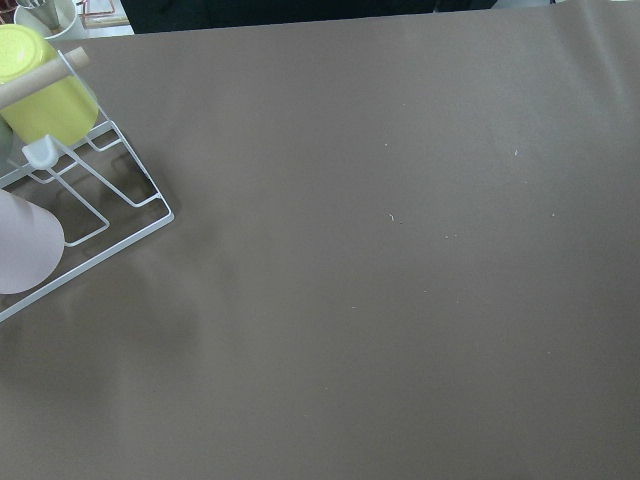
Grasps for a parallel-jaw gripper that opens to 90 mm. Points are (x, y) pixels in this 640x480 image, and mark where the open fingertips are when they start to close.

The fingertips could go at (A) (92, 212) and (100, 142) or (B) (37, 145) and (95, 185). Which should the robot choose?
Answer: B

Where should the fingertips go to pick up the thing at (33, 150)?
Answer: [[30, 199], [93, 138]]

